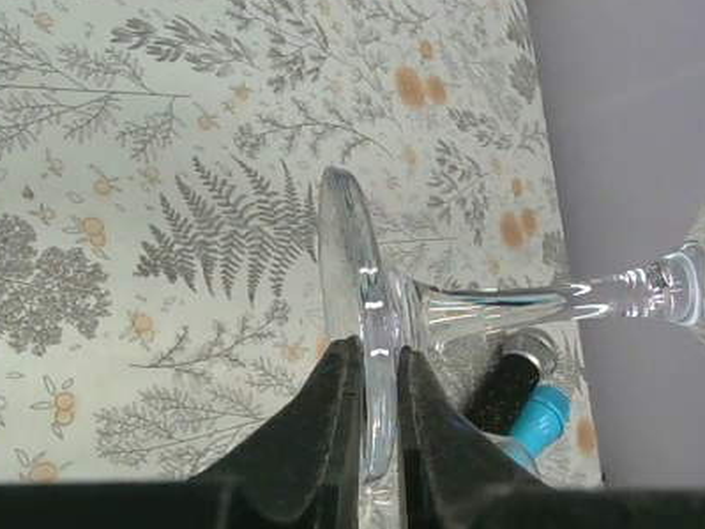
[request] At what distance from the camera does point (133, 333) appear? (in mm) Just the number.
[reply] 395
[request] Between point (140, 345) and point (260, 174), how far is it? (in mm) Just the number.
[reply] 149
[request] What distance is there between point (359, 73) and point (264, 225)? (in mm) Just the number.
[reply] 177
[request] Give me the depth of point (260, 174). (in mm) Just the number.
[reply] 482
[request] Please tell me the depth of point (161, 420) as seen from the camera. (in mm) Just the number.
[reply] 396
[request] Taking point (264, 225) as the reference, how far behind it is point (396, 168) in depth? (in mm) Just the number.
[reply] 112
